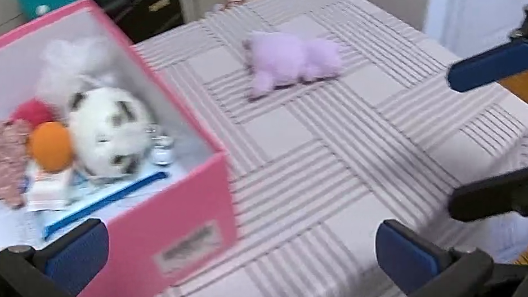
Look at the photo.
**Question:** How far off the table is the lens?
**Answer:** The camera is at 11.8 inches.

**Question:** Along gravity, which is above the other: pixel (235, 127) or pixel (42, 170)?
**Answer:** It's pixel (42, 170).

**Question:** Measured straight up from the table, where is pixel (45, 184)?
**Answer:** It's 1.6 inches up.

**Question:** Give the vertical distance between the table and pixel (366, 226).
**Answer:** Its height is 0.0 inches.

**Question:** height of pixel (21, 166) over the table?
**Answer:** Its height is 1.7 inches.

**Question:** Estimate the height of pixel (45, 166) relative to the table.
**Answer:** Its height is 2.0 inches.

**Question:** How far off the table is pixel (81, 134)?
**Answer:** It's 2.8 inches up.

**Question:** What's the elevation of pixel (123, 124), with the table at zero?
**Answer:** It's 2.8 inches up.

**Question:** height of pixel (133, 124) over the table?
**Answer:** Its height is 2.6 inches.

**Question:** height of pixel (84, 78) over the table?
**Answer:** It's 3.3 inches up.

